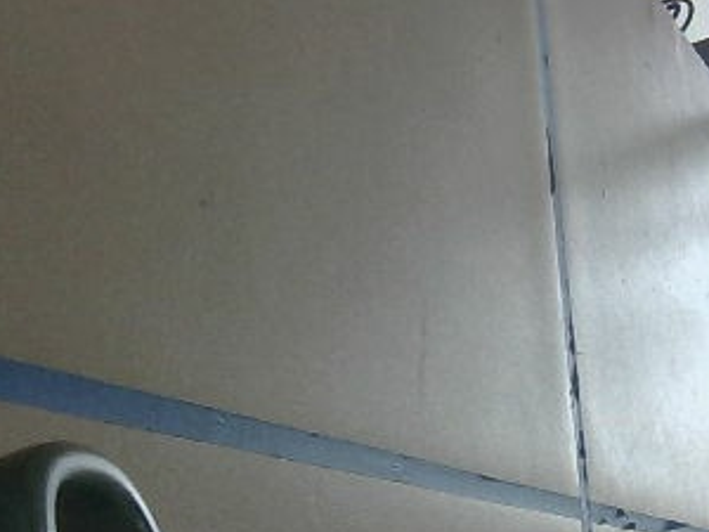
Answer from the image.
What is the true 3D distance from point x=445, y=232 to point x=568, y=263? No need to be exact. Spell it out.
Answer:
five inches
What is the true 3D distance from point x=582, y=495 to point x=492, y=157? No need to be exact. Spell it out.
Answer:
six inches
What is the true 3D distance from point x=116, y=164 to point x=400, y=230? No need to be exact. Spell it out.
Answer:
six inches
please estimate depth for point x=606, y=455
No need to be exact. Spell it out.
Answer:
twenty-one inches
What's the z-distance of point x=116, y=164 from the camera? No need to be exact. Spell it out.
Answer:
twelve inches
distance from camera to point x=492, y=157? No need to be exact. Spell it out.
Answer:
twenty inches
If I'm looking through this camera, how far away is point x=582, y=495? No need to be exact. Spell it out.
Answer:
twenty inches
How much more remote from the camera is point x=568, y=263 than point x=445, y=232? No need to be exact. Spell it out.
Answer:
four inches
